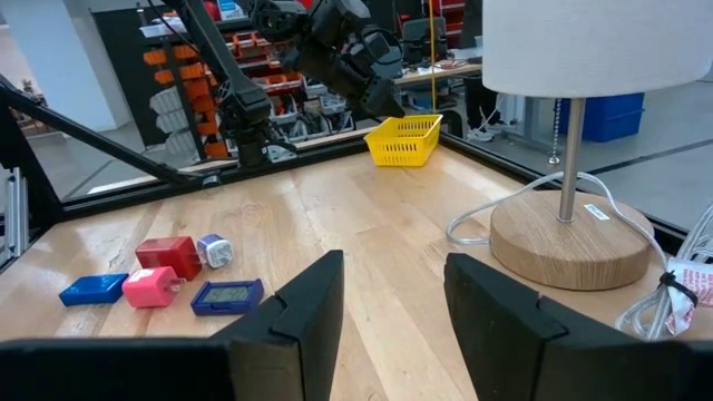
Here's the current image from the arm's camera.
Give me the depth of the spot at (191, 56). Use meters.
Measured from the camera, the spot at (191, 56) is 2.345 meters away.
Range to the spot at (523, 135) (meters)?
The estimated depth of the spot at (523, 135) from the camera is 3.120 meters.
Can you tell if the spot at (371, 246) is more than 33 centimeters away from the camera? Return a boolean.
True
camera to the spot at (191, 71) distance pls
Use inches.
Seen from the camera, the spot at (191, 71) lies at a depth of 92.9 inches.
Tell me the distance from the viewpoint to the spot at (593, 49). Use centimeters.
The spot at (593, 49) is at a depth of 22.7 centimeters.
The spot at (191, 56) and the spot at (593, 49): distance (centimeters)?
The Euclidean distance from the spot at (191, 56) to the spot at (593, 49) measures 260.9 centimeters.
